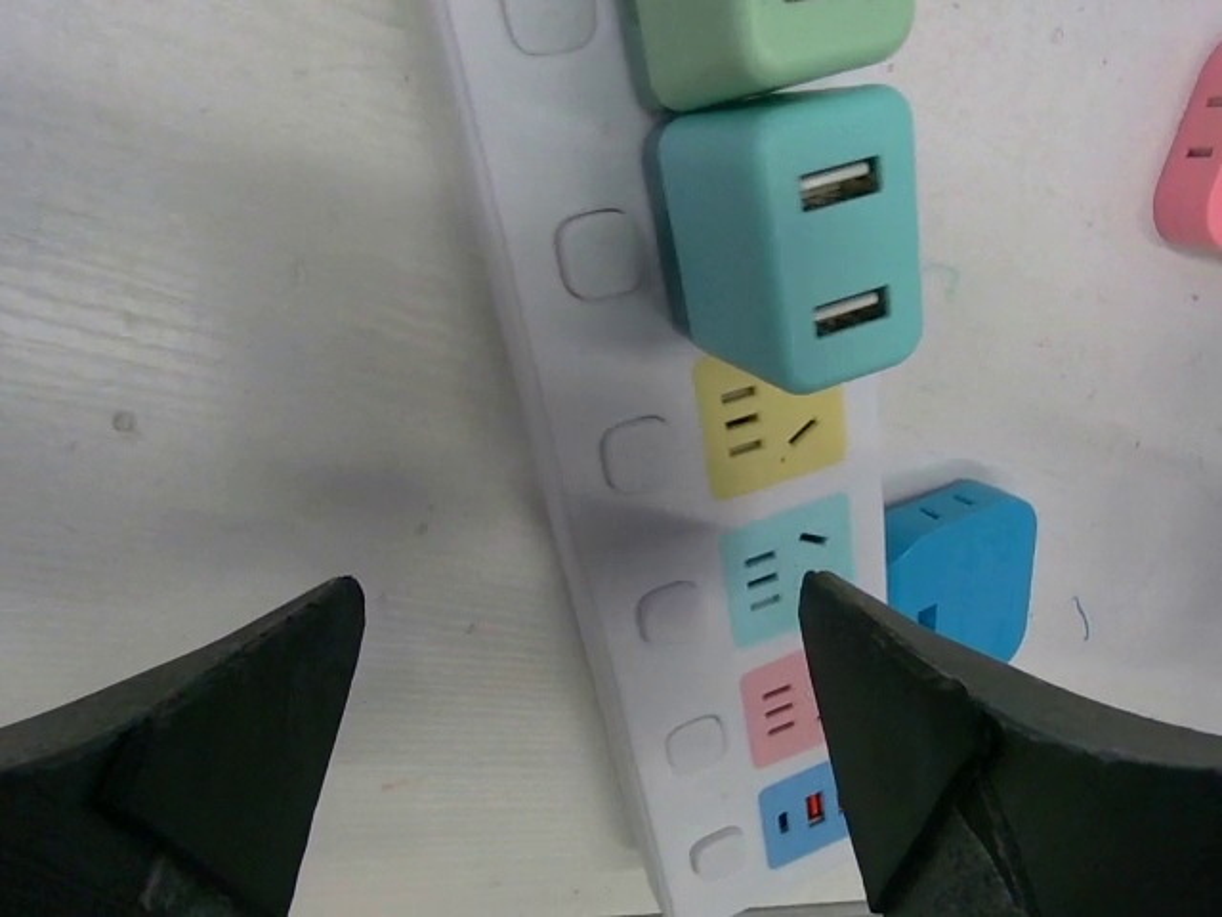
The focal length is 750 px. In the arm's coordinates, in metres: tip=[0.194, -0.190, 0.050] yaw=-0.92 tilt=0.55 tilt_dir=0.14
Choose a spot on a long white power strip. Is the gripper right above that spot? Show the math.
Long white power strip: pixel (655, 553)
Where the gripper would land: (566, 555)
Offset right in the picture ≈ 0.020 m
Offset up in the picture ≈ -0.002 m
Picture right, in the arm's axes = (cos(yaw), sin(yaw)) = (cos(-0.92), sin(-0.92)) = (0.606, -0.796)
Picture up, in the arm's axes = (-sin(yaw), cos(yaw)) = (0.796, 0.606)
Move = offset right × picture right + offset up × picture up = 0.020 × (0.606, -0.796) + (-0.002) × (0.796, 0.606) = (0.011, -0.017) m
New position = tip + move = (0.194, -0.190) + (0.011, -0.017) = (0.205, -0.207) m
Length of the move = √(0.011² + (-0.017)²) = 0.02025 m
Lined up (within 0.02 m)? 0.02025 ≥ 0.02, so no
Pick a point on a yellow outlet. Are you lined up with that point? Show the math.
Yellow outlet: pixel (770, 434)
Where the gripper would land: (566, 555)
Offset right in the picture ≈ 0.045 m
Offset up in the picture ≈ 0.024 m
Picture right, in the arm's axes = (cos(yaw), sin(yaw)) = (cos(-0.92), sin(-0.92)) = (0.606, -0.796)
Picture up, in the arm's axes = (-sin(yaw), cos(yaw)) = (0.796, 0.606)
Move = offset right × picture right + offset up × picture up = 0.045 × (0.606, -0.796) + 0.024 × (0.796, 0.606) = (0.046, -0.021) m
New position = tip + move = (0.194, -0.190) + (0.046, -0.021) = (0.240, -0.211) m
Length of the move = √(0.046² + (-0.021)²) = 0.051 m
Lined up (within 0.02 m)? 0.051 ≥ 0.02, so no
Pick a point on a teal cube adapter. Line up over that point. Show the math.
Teal cube adapter: pixel (783, 191)
Where the gripper would land: (566, 555)
Offset right in the picture ≈ 0.019 m
Offset up in the picture ≈ 0.075 m
Picture right, in the arm's axes = (cos(yaw), sin(yaw)) = (cos(-0.92), sin(-0.92)) = (0.606, -0.796)
Picture up, in the arm's axes = (-sin(yaw), cos(yaw)) = (0.796, 0.606)
Move = offset right × picture right + offset up × picture up = 0.019 × (0.606, -0.796) + 0.075 × (0.796, 0.606) = (0.071, 0.030) m
New position = tip + move = (0.194, -0.190) + (0.071, 0.030) = (0.265, -0.160) m
Length of the move = √(0.071² + 0.030²) = 0.077 m
Lined up before the move (within 0.02 m)? 0.077 ≥ 0.02, so no
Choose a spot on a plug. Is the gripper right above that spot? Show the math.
Plug: pixel (711, 52)
Where the gripper would land: (566, 555)
Offset right in the picture ≈ 0.012 m
Offset up in the picture ≈ 0.092 m
Picture right, in the arm's axes = (cos(yaw), sin(yaw)) = (cos(-0.92), sin(-0.92)) = (0.606, -0.796)
Picture up, in the arm's axes = (-sin(yaw), cos(yaw)) = (0.796, 0.606)
Move = offset right × picture right + offset up × picture up = 0.012 × (0.606, -0.796) + 0.092 × (0.796, 0.606) = (0.081, 0.046) m
New position = tip + move = (0.194, -0.190) + (0.081, 0.046) = (0.275, -0.144) m
Length of the move = √(0.081² + 0.046²) = 0.093 m
Lined up (within 0.02 m)? 0.093 ≥ 0.02, so no
